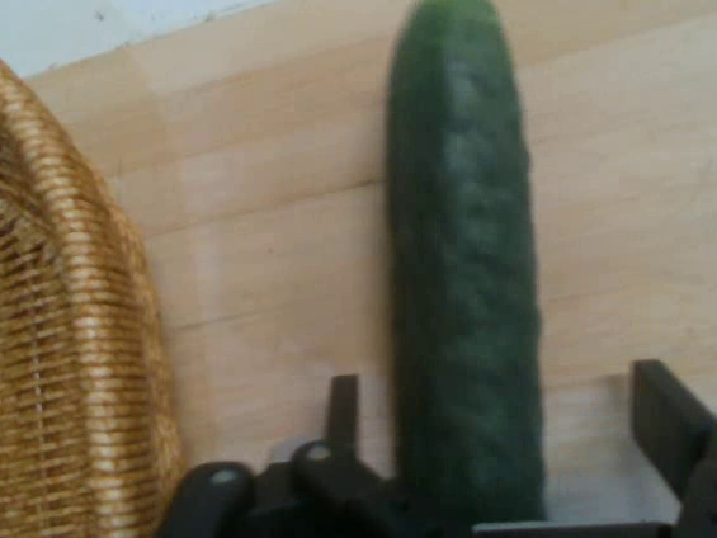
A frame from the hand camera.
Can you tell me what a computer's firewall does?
A firewall monitors network traffic and blocks connections that aren't allowed.
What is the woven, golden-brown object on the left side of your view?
A wicker-style basket
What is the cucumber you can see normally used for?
Eating, such as in salads
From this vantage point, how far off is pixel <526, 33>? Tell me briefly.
9.3 inches.
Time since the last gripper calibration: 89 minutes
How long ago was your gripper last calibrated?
My gripper was last calibrated 89 minutes ago.
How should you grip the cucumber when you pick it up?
Close your gripper gently around its middle so it stays balanced and the skin isn't bruised.
